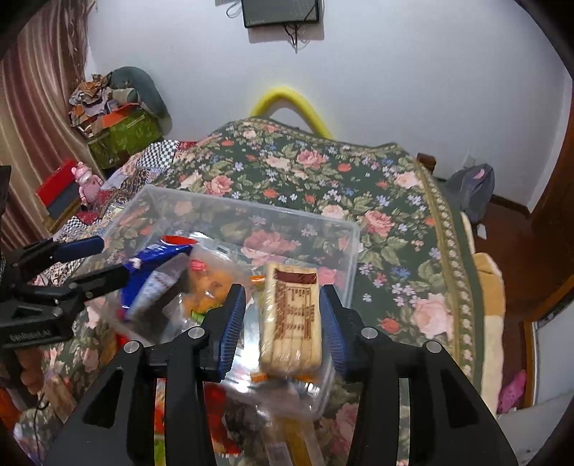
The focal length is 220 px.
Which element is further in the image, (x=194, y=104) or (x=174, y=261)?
(x=194, y=104)

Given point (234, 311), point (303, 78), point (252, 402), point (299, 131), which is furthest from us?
point (303, 78)

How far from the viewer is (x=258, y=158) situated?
16.93 inches

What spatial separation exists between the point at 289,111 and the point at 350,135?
0.392 m

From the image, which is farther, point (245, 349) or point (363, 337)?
point (245, 349)

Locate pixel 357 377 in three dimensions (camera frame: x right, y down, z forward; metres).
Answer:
(0.026, 0.048, 0.062)

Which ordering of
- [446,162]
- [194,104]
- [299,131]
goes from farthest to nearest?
[194,104] > [446,162] > [299,131]

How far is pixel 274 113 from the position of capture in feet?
3.938

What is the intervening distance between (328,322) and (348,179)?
1.172 feet

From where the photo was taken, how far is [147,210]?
243 millimetres

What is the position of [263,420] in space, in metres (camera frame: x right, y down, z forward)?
(-0.014, 0.156, 0.142)

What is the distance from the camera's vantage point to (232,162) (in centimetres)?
39.2

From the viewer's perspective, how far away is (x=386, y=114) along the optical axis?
3.353 feet

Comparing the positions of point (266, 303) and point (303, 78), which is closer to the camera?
point (266, 303)

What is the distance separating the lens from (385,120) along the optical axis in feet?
3.456

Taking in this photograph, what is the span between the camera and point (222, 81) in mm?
1093

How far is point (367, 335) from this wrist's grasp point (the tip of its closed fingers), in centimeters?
6.5

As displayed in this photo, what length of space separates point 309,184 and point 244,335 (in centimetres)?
28.4

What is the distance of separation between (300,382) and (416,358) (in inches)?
5.46

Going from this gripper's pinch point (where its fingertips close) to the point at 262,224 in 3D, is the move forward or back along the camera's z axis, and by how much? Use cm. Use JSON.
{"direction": "forward", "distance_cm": 9.2}

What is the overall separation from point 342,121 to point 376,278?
1.189 m

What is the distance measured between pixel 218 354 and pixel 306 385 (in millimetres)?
139

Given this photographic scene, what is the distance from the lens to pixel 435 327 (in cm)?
17.9

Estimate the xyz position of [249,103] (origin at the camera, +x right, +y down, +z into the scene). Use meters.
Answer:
(-0.192, -0.835, 1.183)

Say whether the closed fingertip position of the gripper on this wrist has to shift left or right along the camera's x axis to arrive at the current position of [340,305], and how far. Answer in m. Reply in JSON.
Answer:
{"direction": "right", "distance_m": 0.026}

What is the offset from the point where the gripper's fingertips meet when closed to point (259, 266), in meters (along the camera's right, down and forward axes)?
(-0.025, -0.004, 0.119)

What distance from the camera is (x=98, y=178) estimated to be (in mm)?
766
